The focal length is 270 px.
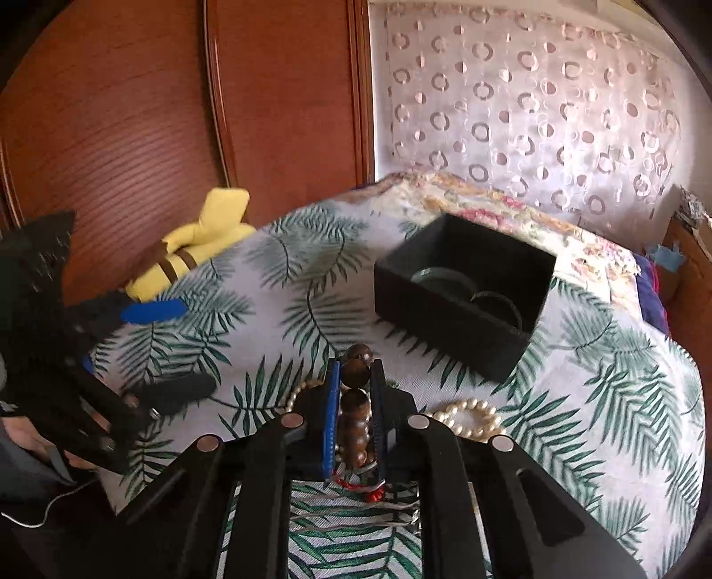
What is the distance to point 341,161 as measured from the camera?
116.0cm

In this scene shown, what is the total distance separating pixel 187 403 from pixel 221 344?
0.389 ft

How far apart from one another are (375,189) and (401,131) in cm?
116.5

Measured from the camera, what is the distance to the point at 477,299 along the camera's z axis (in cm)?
24.7

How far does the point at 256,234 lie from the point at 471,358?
33.4 cm

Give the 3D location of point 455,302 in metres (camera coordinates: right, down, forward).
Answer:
(0.065, 0.001, 0.170)

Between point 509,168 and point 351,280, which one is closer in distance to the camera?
point 351,280

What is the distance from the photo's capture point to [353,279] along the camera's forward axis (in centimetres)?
28.6

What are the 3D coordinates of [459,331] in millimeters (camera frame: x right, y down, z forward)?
(73, 21, 181)

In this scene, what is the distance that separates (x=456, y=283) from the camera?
262 mm

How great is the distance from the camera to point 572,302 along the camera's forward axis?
0.771 feet

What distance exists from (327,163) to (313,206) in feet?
2.610

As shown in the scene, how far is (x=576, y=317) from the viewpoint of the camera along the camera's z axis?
21.9 centimetres

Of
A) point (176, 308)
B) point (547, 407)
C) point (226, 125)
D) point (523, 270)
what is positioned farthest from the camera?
point (226, 125)

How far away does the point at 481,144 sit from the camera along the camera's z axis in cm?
158.2

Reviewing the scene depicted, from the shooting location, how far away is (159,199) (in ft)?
2.034

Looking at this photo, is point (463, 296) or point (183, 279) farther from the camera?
point (183, 279)
